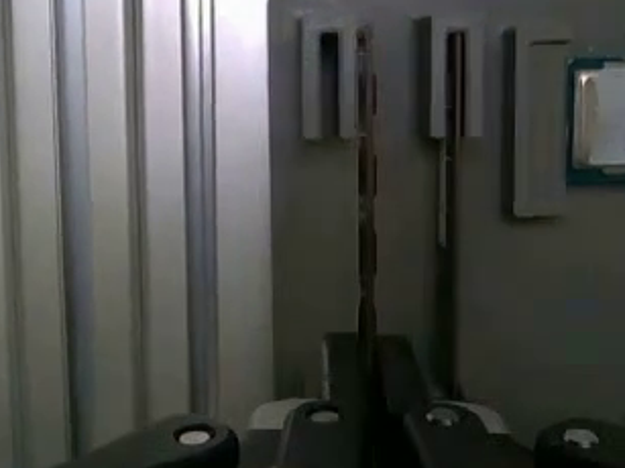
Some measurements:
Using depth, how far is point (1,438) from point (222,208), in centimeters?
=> approximately 10.3 cm
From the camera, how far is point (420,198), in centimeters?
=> approximately 24.7 cm
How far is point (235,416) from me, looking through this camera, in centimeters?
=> approximately 26.7 cm
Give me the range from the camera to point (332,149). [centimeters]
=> approximately 24.2 cm
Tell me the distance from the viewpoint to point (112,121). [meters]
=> approximately 0.245 m
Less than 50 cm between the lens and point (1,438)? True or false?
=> true
